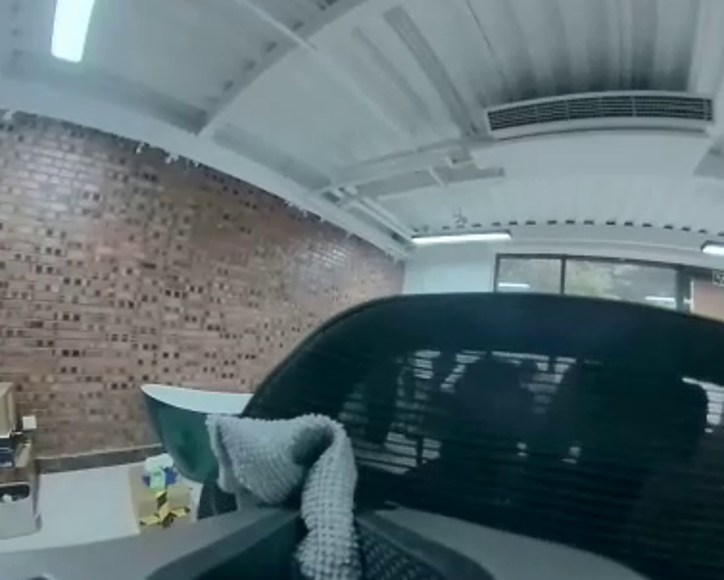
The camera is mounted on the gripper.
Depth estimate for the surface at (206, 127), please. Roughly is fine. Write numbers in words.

Seven feet.

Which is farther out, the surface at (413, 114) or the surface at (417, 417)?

The surface at (413, 114).

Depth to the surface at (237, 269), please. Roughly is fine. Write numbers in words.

Eight feet.

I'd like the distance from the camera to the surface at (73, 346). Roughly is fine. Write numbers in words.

Four feet.

